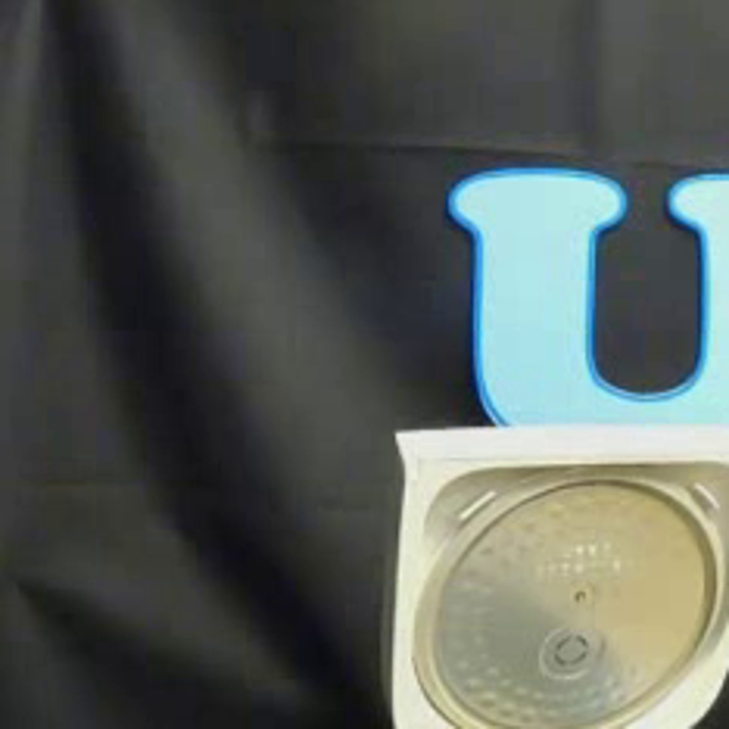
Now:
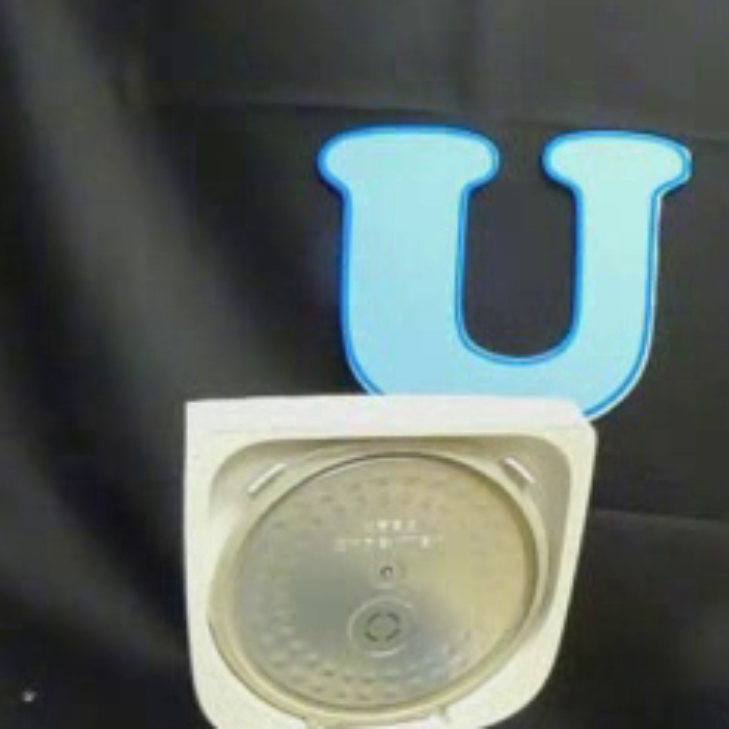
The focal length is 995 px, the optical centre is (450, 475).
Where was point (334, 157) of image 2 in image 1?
[465, 198]
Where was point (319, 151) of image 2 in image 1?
[449, 192]
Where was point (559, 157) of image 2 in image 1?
[683, 199]
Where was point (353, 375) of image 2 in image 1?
[488, 412]
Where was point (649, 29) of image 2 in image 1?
out of view
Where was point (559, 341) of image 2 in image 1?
[687, 376]
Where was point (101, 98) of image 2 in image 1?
[224, 136]
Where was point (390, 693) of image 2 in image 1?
[574, 715]
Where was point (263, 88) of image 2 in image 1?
[391, 130]
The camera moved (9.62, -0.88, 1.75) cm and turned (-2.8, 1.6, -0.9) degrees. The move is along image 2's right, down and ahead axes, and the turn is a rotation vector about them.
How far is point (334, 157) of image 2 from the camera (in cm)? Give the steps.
Match in image 1: (465, 198)
Lens distortion: too large to triangulate
Depth by eye ≈ 83.4 cm
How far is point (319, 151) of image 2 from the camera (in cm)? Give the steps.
Match in image 1: (449, 192)
Lens distortion: too large to triangulate
Depth by eye ≈ 83.6 cm
